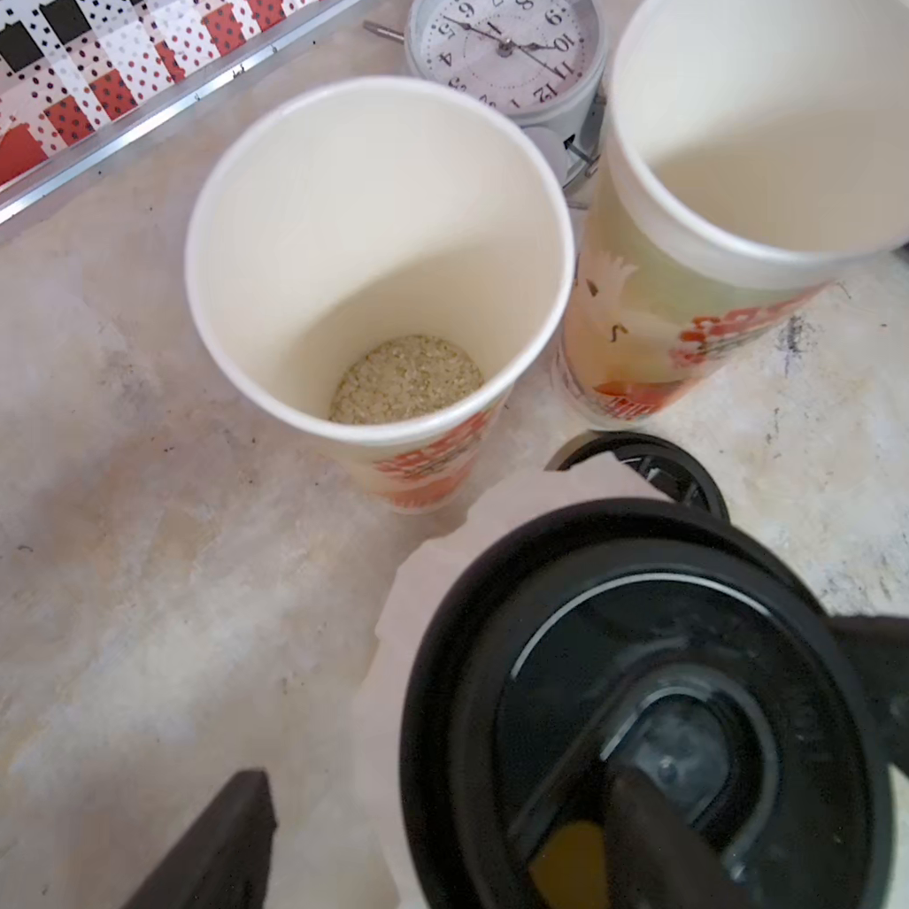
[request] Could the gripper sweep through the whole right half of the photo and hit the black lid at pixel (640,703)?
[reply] yes
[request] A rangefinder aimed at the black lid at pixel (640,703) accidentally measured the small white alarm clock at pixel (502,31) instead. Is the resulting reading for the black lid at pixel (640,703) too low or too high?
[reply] too high
